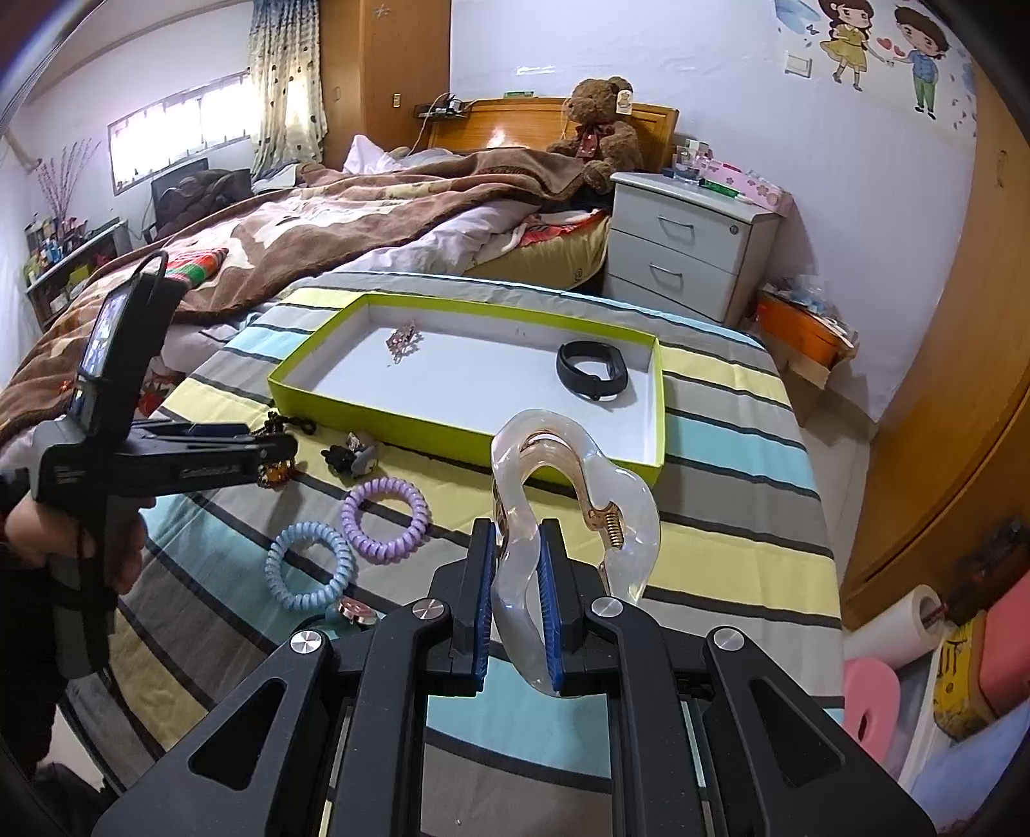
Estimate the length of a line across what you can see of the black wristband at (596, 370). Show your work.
Real size ≈ 5.5 cm
Opposite edges: (557, 370), (627, 370)
Apparent size = 627 − 557 = 70 px
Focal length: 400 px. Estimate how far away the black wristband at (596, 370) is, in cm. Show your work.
Distance = focal length × real size / apparent size = 400 × 5.5 / 70 = 31.4 cm
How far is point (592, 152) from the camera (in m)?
0.988
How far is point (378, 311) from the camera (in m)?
0.362
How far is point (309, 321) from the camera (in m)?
0.383
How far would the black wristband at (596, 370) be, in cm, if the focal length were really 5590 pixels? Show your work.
Distance = focal length × real size / apparent size = 5590 × 5.5 / 70 = 439.2 cm
